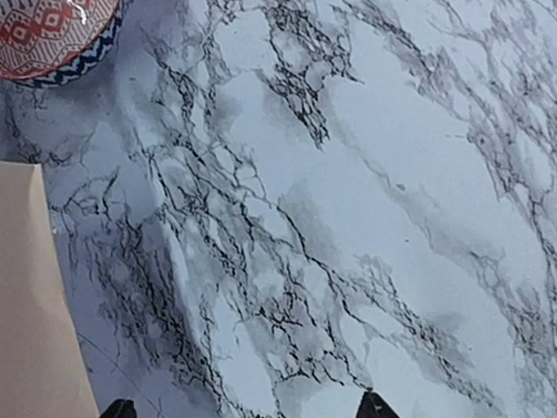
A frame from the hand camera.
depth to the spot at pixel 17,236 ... 18.8 centimeters
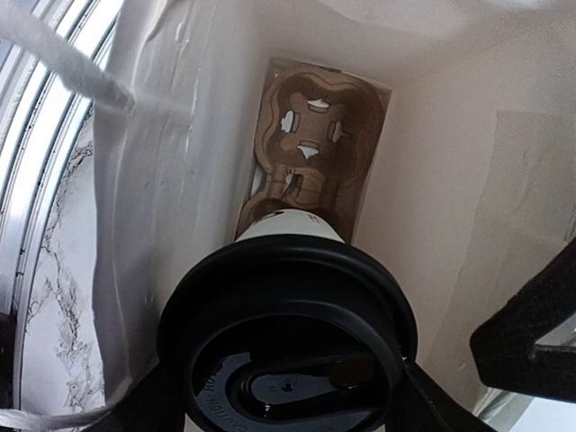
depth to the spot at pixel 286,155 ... 15.5 centimeters
